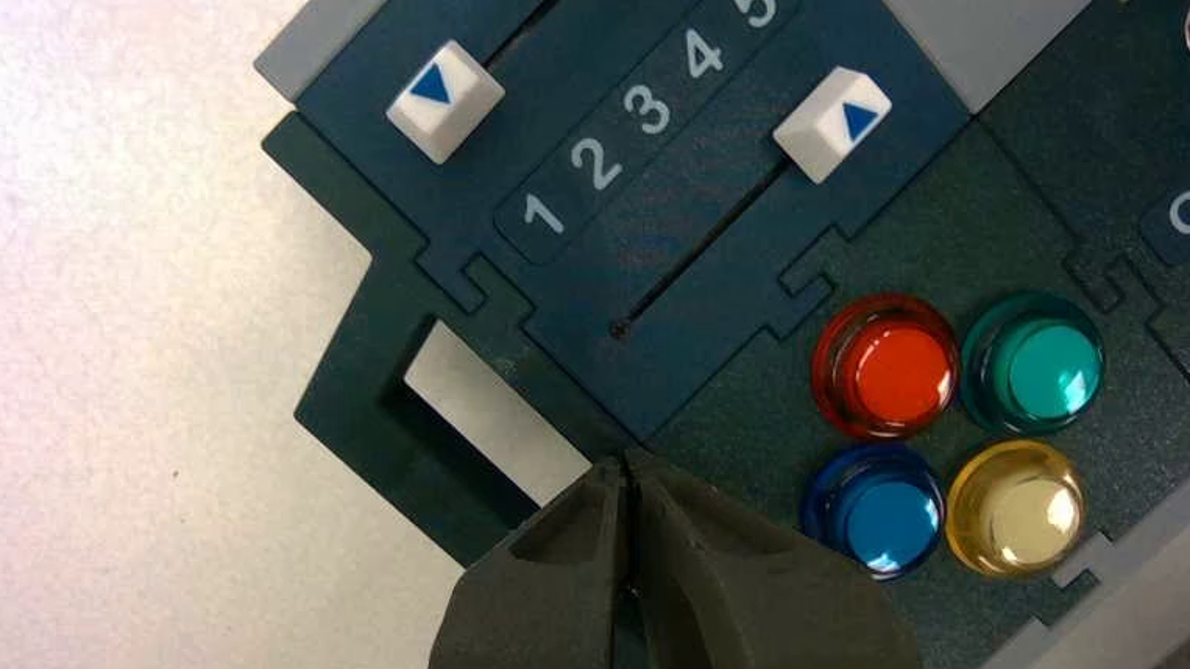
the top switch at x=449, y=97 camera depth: 12 centimetres
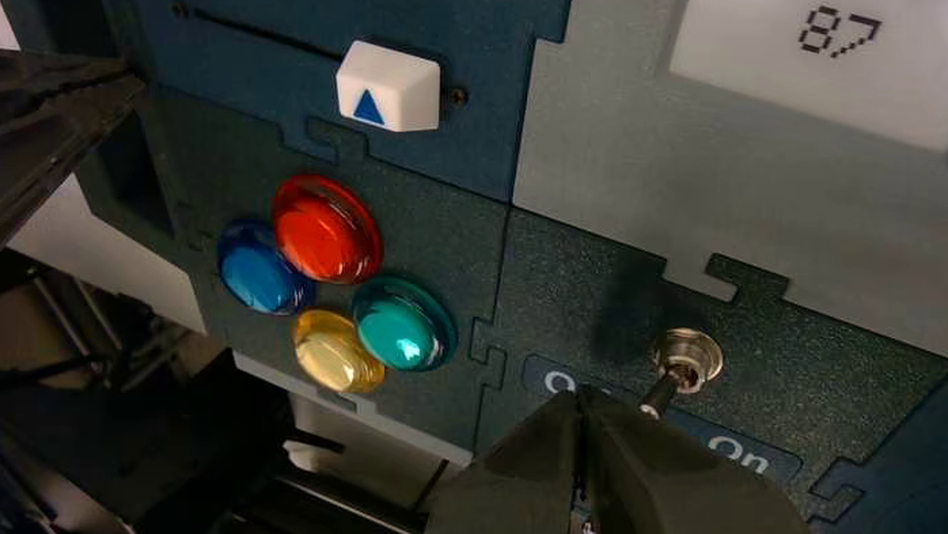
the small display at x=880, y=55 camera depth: 9 centimetres
